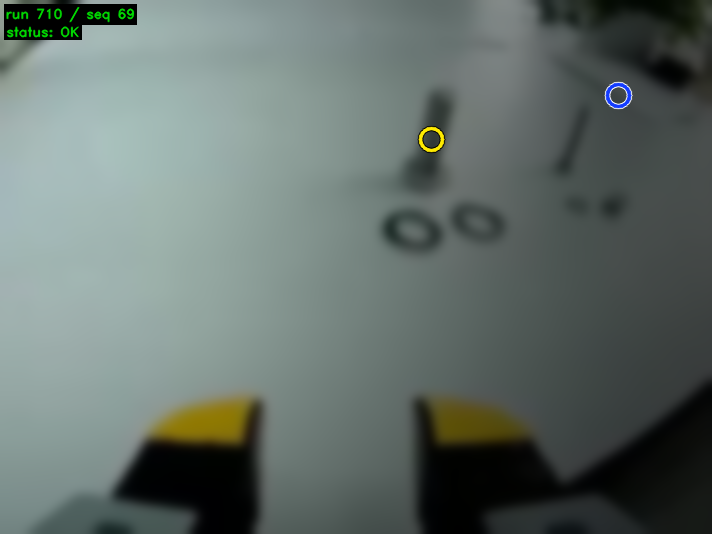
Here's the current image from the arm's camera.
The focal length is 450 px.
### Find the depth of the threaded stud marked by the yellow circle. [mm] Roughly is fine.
277 millimeters.

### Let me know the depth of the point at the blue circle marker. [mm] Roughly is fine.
553 millimeters.

